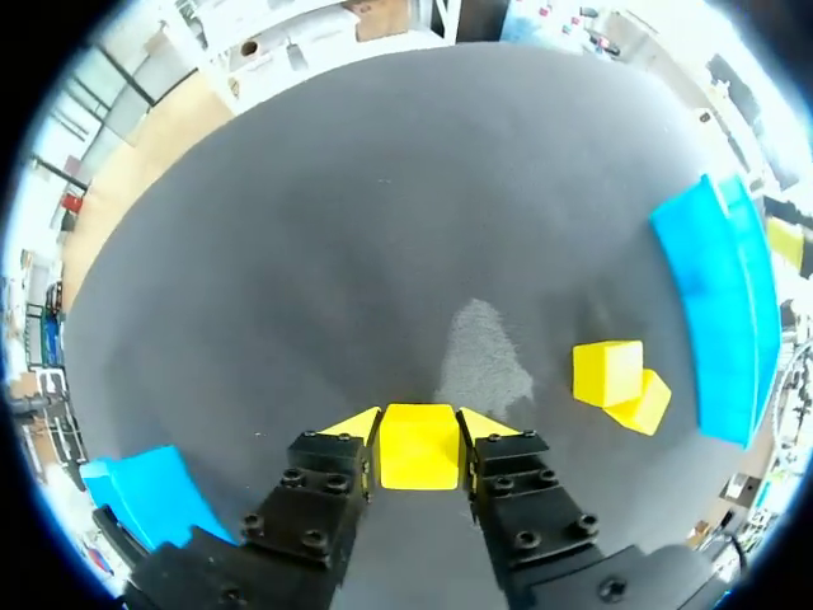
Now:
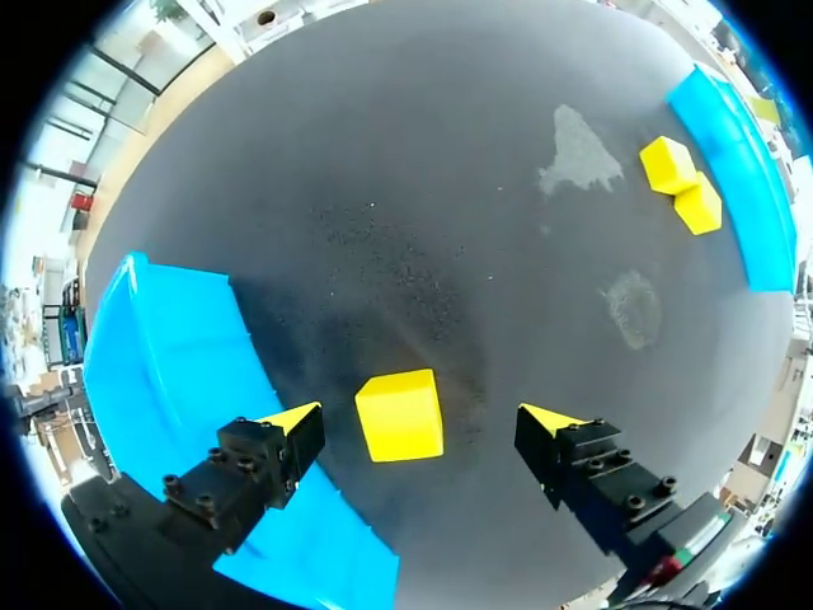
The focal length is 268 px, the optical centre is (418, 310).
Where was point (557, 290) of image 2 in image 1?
[412, 516]
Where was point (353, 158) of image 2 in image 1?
[237, 385]
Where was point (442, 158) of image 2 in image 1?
[308, 402]
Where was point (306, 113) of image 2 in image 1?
[198, 308]
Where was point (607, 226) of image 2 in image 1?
hidden
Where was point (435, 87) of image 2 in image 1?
[307, 291]
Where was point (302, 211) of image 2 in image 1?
[210, 422]
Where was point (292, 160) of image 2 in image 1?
[195, 367]
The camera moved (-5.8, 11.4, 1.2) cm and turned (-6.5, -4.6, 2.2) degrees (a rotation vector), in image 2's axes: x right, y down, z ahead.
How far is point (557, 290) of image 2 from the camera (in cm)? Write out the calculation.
Same point in image 1: (412, 516)
Lens distortion: too large to triangulate
Estimated depth ≈ 12.0 cm
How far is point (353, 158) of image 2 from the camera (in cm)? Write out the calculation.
Same point in image 1: (237, 385)
Lens distortion: too large to triangulate
Estimated depth ≈ 12.4 cm
